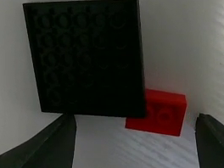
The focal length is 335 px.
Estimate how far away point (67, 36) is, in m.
0.130
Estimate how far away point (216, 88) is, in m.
0.145
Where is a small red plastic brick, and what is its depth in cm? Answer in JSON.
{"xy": [156, 112], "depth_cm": 14.0}
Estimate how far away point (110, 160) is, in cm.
15.9
